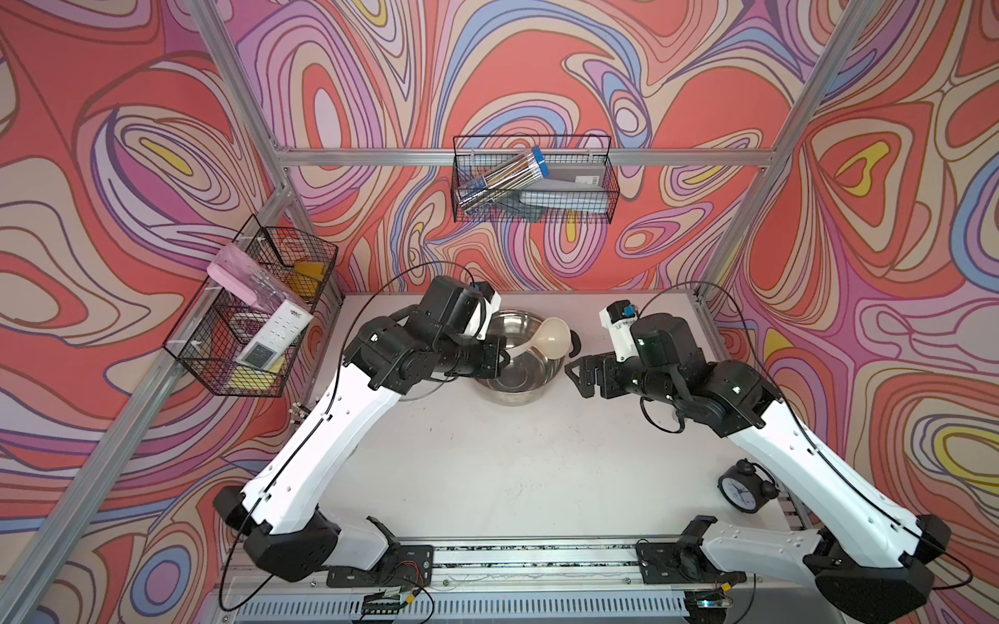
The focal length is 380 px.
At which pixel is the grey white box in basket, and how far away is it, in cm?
(581, 185), 90.1 cm
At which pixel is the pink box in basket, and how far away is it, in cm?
(248, 275), 72.9 cm
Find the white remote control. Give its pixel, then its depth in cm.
(280, 326), 69.2 cm
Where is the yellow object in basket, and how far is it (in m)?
(306, 276), 0.793 m
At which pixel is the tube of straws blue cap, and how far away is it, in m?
(527, 168), 0.789 m
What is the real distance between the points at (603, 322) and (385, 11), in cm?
71.5
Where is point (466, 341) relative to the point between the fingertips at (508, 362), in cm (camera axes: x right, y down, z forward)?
-6.1, -4.0, -11.9
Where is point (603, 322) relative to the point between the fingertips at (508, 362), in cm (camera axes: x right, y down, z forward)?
15.3, -6.7, -3.7
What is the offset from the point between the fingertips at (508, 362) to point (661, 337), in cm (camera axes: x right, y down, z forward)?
18.8, -4.7, -17.9
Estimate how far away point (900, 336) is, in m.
0.638
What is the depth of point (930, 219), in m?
0.595
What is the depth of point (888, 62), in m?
0.661
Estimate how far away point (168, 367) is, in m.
0.605
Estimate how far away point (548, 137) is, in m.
0.908
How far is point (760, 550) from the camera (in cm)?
54.2
